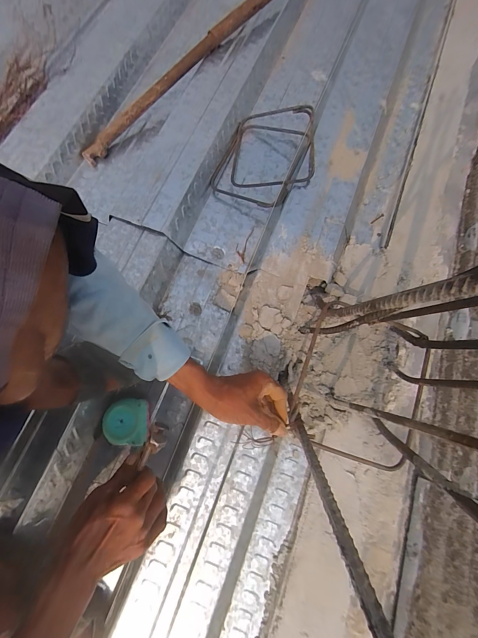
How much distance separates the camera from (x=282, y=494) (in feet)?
1.59

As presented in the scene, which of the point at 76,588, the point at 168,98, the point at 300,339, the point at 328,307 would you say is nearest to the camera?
the point at 76,588

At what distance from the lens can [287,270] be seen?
21.10 inches

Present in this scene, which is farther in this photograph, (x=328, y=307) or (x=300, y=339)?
(x=300, y=339)

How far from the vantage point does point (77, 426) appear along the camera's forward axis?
0.47 m

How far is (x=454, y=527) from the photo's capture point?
799 millimetres

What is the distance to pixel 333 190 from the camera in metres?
0.58

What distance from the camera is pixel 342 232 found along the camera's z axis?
0.57 metres

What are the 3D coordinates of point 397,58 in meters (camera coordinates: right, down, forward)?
(0.397, -0.650, 0.679)

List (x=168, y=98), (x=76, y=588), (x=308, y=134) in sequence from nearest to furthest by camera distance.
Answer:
(x=76, y=588)
(x=308, y=134)
(x=168, y=98)

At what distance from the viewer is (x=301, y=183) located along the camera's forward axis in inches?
22.79

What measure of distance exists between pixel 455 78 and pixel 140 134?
810 mm

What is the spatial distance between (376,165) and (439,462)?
0.92 meters

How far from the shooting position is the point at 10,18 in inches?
26.96

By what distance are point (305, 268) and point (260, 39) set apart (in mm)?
656

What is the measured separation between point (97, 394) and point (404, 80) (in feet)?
3.32

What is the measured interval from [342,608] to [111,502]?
1.387ft

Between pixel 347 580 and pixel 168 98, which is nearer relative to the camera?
pixel 347 580

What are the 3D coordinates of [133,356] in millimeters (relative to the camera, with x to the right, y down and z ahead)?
(-136, 48, 349)

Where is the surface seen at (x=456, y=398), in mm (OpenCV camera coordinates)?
(750, 274, 938)

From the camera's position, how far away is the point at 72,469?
0.48 metres

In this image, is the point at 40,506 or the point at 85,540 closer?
the point at 85,540

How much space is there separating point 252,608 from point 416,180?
90.3 centimetres
